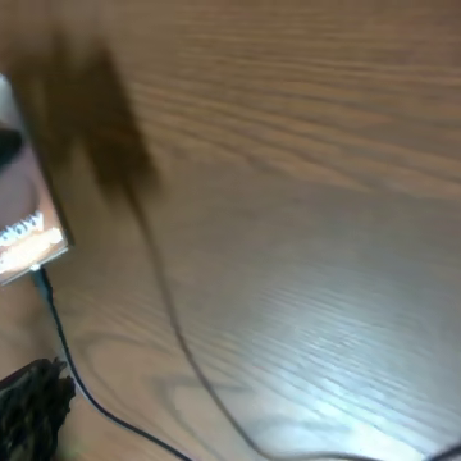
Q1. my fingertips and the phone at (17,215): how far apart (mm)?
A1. The gap is 301 mm.

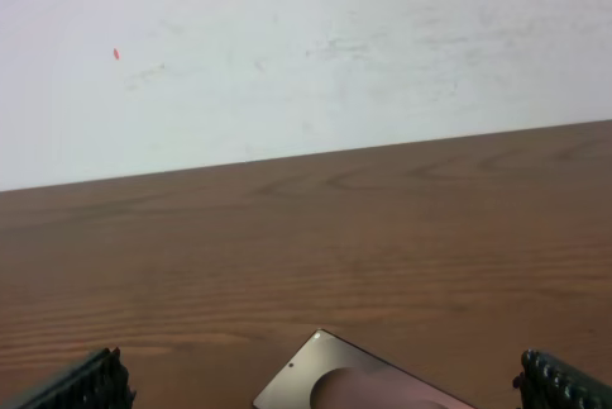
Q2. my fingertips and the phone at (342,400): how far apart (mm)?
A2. The gap is 185 mm.

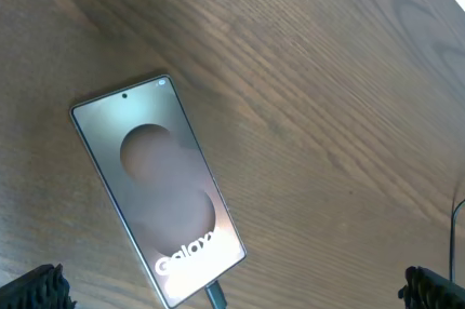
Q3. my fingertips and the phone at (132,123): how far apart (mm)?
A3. The gap is 186 mm.

